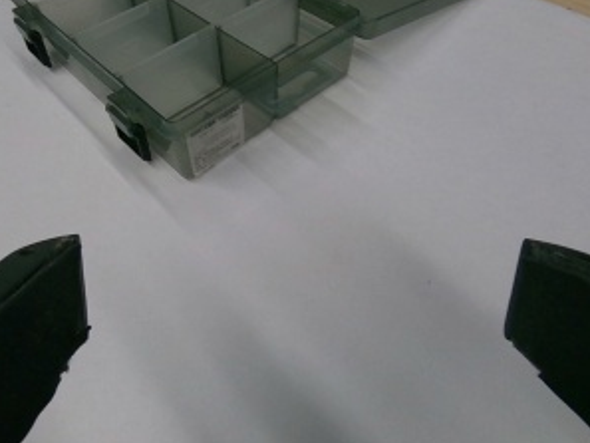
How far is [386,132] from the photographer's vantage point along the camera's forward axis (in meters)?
0.244

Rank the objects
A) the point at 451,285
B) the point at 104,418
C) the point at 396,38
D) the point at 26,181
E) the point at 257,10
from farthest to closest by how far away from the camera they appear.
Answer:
the point at 396,38 → the point at 257,10 → the point at 26,181 → the point at 451,285 → the point at 104,418

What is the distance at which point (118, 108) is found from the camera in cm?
20.3

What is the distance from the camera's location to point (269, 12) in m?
0.253

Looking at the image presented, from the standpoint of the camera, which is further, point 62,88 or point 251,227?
point 62,88

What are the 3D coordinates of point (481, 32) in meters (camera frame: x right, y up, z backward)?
(0.123, 0.126, -0.298)

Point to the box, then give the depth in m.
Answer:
[177,46], 0.219 m

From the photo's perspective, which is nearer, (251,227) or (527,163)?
(251,227)

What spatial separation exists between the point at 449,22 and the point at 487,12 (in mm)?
30

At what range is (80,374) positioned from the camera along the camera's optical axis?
16.4 cm

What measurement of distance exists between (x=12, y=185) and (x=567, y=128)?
0.299 meters

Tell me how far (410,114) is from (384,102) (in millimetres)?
17

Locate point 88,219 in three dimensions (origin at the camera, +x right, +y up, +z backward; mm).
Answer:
(-103, 1, -206)

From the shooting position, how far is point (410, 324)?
179 millimetres

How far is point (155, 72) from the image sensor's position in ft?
0.715

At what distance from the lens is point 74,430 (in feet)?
0.503

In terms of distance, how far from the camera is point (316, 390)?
0.540 ft

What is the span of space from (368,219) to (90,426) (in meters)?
0.146
